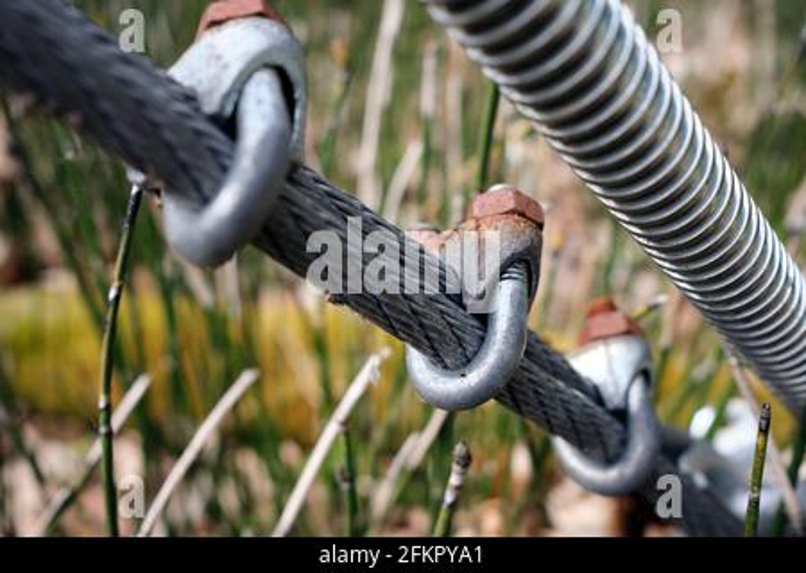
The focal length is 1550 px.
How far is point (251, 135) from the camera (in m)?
0.345
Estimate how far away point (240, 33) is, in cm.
35.4
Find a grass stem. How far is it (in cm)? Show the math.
Position in the image: (110, 362)
Endpoints: (110, 534), (135, 187)
Apparent span = √((135 − 110)² + (534 − 187)²) = 348 px
True span ≈ 11.8 cm
Distance = focal length × true span ÷ apparent span = 1550 × 11.8 ÷ 348 = 52.6 cm
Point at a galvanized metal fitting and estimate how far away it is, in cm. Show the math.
Position in the image: (262, 126)
Endpoints: (219, 264), (260, 2)
Apparent span = √((260 − 219)² + (264 − 2)²) = 265 px
True span ≈ 6.0 cm
Distance = focal length × true span ÷ apparent span = 1550 × 6.0 ÷ 265 = 35.1 cm
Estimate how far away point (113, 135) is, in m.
0.338
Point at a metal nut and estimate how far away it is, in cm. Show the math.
Position in the image: (507, 205)
Endpoints: (473, 199), (541, 210)
Apparent span = √((541 − 473)² + (210 − 199)²) = 69 px
True span ≈ 1.9 cm
Distance = focal length × true span ÷ apparent span = 1550 × 1.9 ÷ 69 = 42.7 cm
